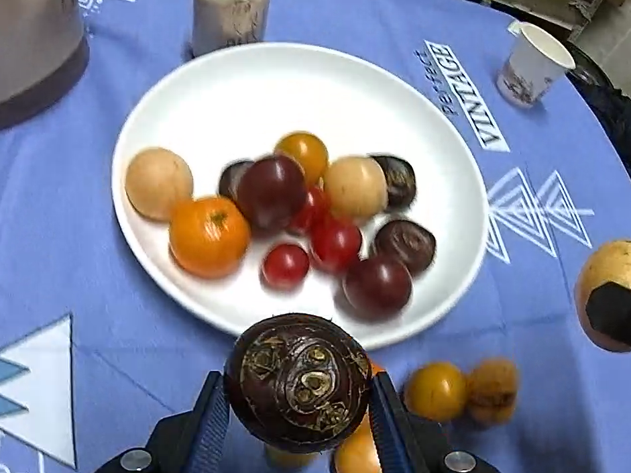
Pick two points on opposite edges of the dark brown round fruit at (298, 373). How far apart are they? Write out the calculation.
Real span ≈ 4.0 cm
Edges: (283, 449), (311, 315)
Apparent span = sqrt((311 - 283)^2 + (449 - 315)^2) = 137 px
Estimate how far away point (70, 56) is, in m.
0.28
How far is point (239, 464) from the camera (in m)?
0.21
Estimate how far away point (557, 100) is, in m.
0.43
